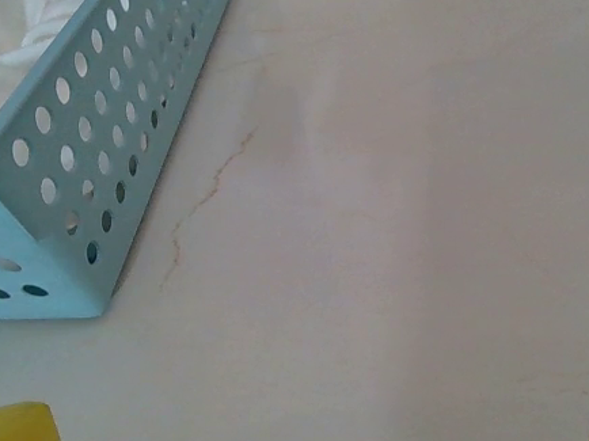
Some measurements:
Query: I'm trying to figure out if the point at (544, 357) or the point at (91, 266) is closer to the camera. Which?
Result: the point at (544, 357)
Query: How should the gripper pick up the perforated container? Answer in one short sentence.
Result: Grip it gently by the top rim of one side and keep it level so nothing spills out.
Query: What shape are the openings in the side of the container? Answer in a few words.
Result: Round or oval
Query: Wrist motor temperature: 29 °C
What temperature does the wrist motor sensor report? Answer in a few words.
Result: 29 °C
Query: Distance of the light blue perforated basket located at (82, 163) from the lens?
Result: about 18.0 centimetres
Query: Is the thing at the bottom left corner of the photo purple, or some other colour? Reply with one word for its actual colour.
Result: Yellow
Query: Determine the distance from the point at (68, 239) to the light blue perforated basket located at (82, 163).
Result: about 2.6 centimetres
